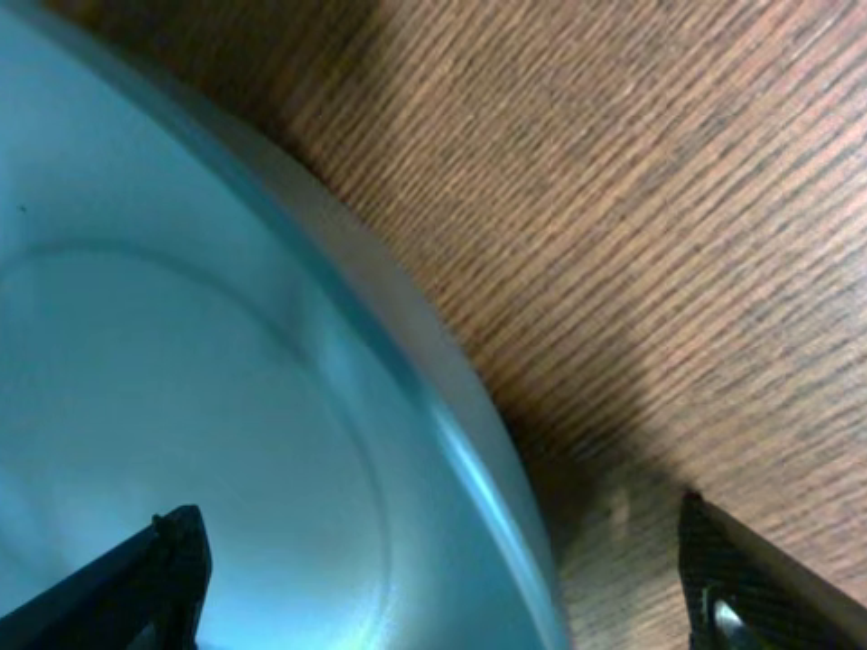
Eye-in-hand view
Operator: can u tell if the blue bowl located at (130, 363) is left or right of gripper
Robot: left
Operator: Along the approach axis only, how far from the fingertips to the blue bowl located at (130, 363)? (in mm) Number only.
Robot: 35
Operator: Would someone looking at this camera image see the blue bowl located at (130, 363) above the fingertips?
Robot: yes
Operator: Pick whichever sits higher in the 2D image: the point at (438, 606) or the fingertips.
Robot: the fingertips
